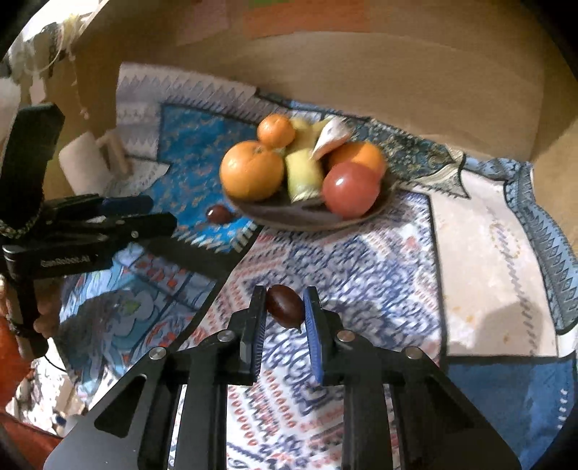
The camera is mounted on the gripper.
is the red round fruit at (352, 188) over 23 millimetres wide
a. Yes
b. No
a. Yes
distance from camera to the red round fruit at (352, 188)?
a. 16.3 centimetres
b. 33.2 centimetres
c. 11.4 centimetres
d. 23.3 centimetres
a. 16.3 centimetres
